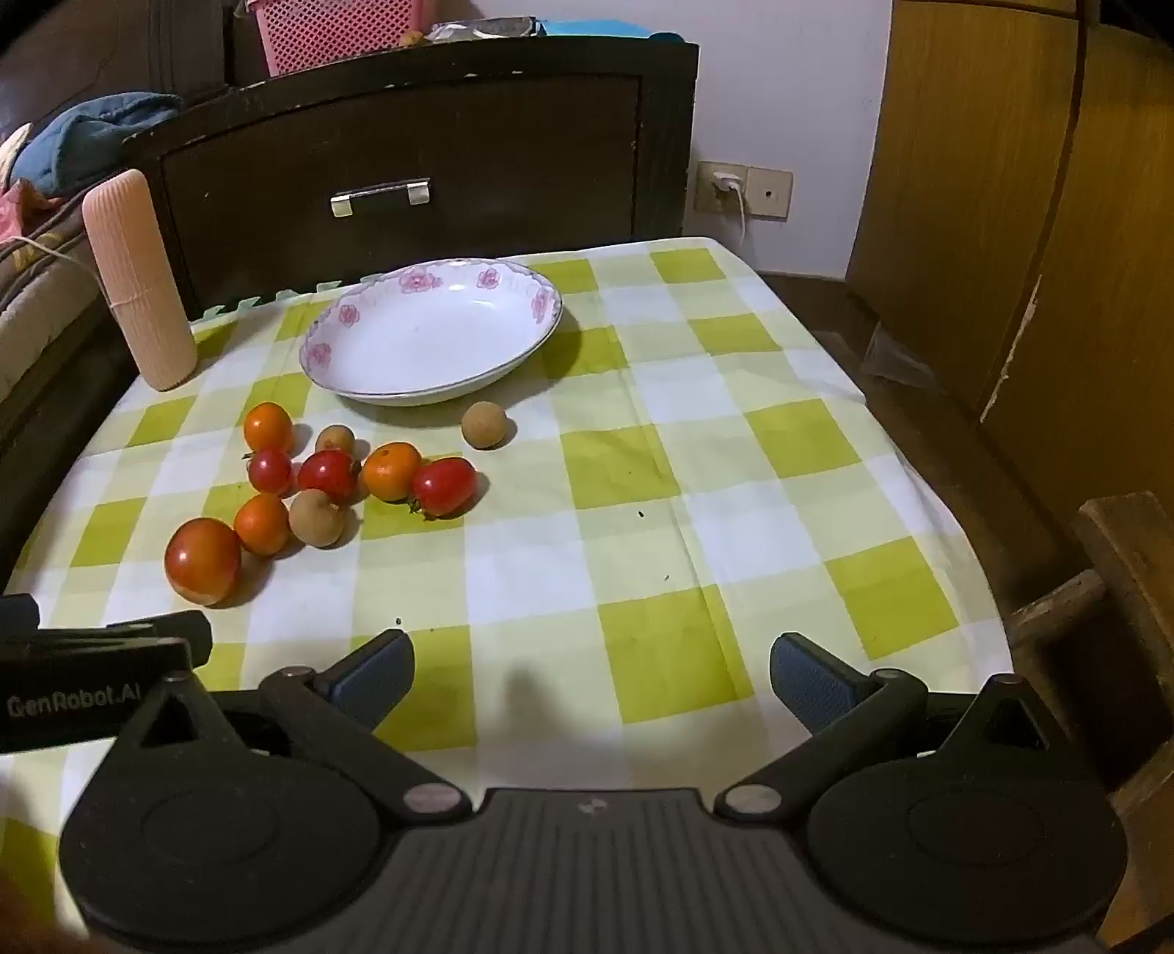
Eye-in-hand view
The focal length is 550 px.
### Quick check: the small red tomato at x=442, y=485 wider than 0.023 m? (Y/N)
Y

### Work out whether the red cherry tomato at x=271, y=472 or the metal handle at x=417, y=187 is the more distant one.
the metal handle

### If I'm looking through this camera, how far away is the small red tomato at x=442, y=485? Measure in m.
0.258 m

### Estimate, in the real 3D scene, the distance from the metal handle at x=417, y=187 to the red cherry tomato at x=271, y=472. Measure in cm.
28.1 cm

